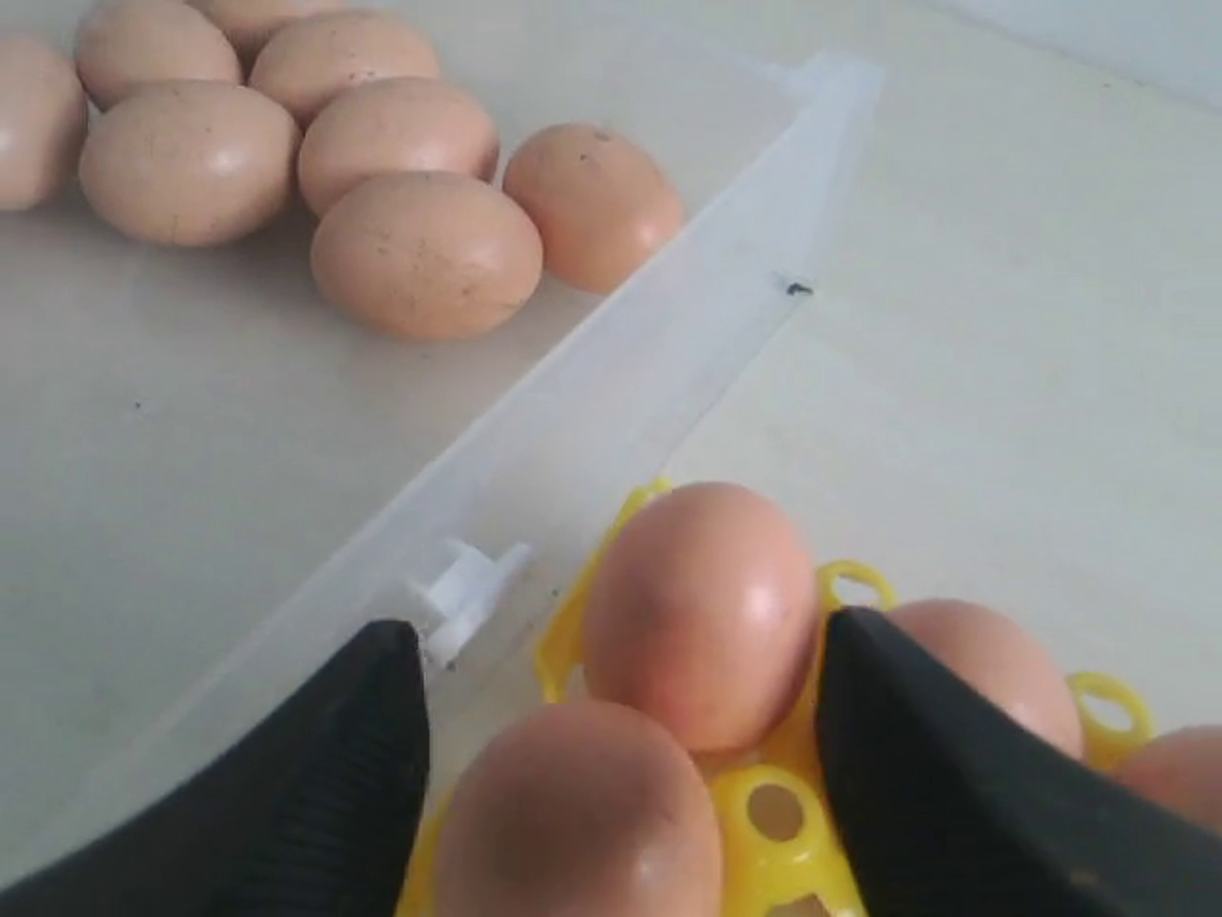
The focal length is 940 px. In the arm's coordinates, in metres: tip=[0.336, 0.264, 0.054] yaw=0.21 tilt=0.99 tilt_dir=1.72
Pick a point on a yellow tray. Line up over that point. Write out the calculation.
Yellow tray: at (783, 849)
Spot straight below the gripper: (612, 709)
Offset right in the image ≈ 0.024 m
Offset up in the image ≈ -0.014 m
Image right, in the arm's axes = (cos(yaw), sin(yaw)) = (cos(0.21), sin(0.21)) = (0.978, 0.208)
Image up, in the arm's axes = (-sin(yaw), cos(yaw)) = (-0.208, 0.978)
Move = offset right × image right + offset up × image up = 0.024 × (0.978, 0.208) + (-0.014) × (-0.208, 0.978) = (0.026, -0.009) m
Goal = tip + move = (0.336, 0.264) + (0.026, -0.009) = (0.362, 0.255) m
Distance to move = √(0.026² + (-0.009)²) = 0.028 m
Already lined up (within 0.02 m)? 0.028 ≥ 0.02, so no
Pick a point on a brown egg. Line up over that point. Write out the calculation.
Brown egg: at (188, 161)
Spot straight below the gripper: (612, 709)
Offset right in the image ≈ -0.104 m
Offset up in the image ≈ 0.154 m
Image right, in the arm's axes = (cos(yaw), sin(yaw)) = (cos(0.21), sin(0.21)) = (0.978, 0.208)
Image up, in the arm's axes = (-sin(yaw), cos(yaw)) = (-0.208, 0.978)
Move = offset right × image right + offset up × image up = -0.104 × (0.978, 0.208) + 0.154 × (-0.208, 0.978) = (-0.134, 0.129) m
Goal = tip + move = (0.336, 0.264) + (-0.134, 0.129) = (0.202, 0.393) m
Distance to move = √((-0.134)² + 0.129²) = 0.186 m
Already lined up (within 0.02 m)? 0.186 ≥ 0.02, so no
